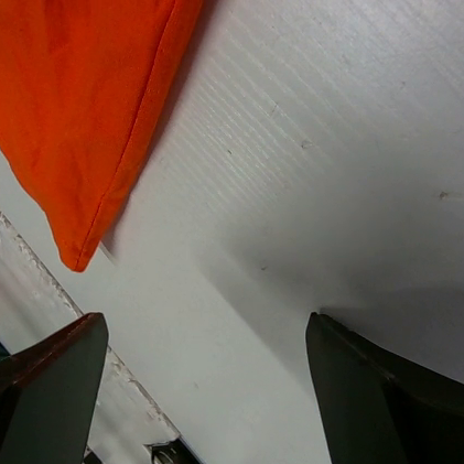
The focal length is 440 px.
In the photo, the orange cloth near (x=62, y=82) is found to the left of the gripper.
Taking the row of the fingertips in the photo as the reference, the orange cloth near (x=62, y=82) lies above it.
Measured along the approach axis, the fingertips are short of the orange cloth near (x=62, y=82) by 7.6 cm.
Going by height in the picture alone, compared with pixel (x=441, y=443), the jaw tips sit higher.
